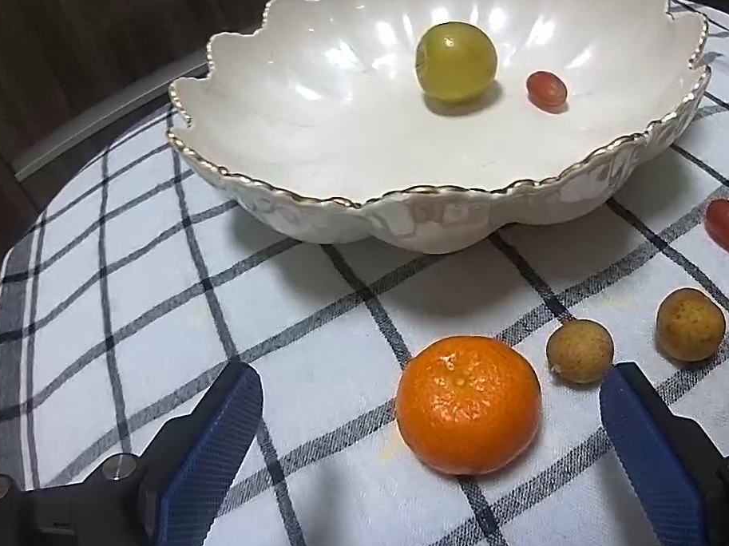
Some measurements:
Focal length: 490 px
Which wording, farther from or closer to, turns 'the yellow-green round fruit seen at (456, 58) is ___ the lens than the mandarin seen at (469, 397)' into an incorrect statement? -> Closer to
Would it be correct to say the yellow-green round fruit seen at (456, 58) sits farther from the lens than the mandarin seen at (469, 397)? -> Yes
If the photo were read like a map with north at the top, which of the mandarin seen at (469, 397) or the yellow-green round fruit seen at (456, 58) would be further north? -> The yellow-green round fruit
